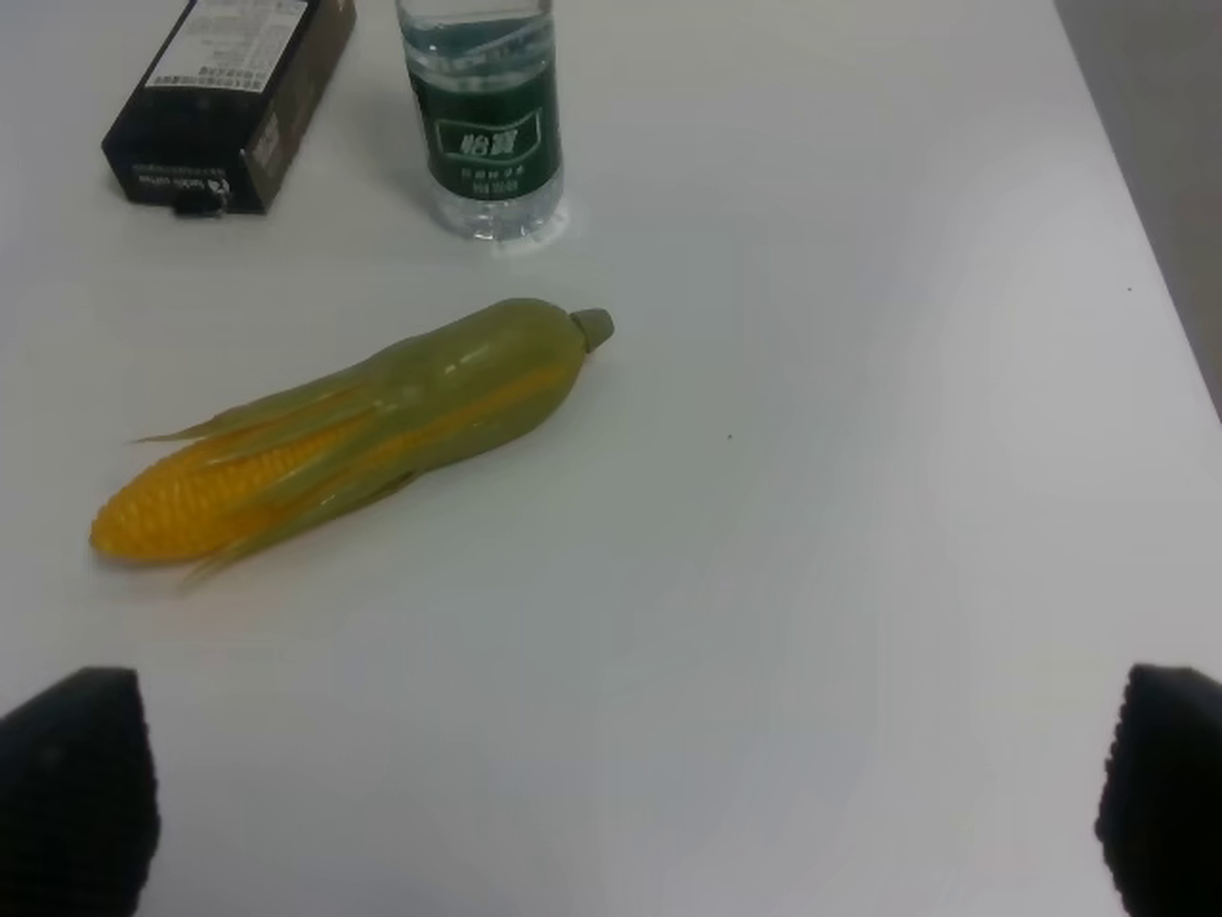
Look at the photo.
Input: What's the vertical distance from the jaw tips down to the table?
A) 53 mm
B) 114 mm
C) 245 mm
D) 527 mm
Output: C
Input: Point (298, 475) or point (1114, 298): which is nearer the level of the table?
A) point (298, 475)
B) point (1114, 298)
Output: B
